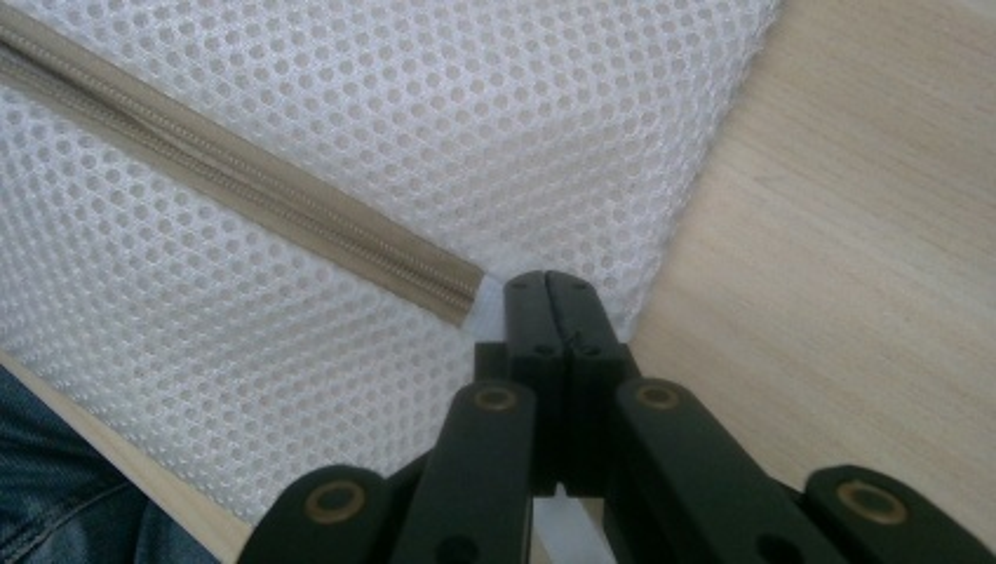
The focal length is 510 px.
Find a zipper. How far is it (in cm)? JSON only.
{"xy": [459, 290], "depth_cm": 10.0}
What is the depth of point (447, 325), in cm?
10.1
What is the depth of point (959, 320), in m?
0.101
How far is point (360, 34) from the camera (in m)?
0.116
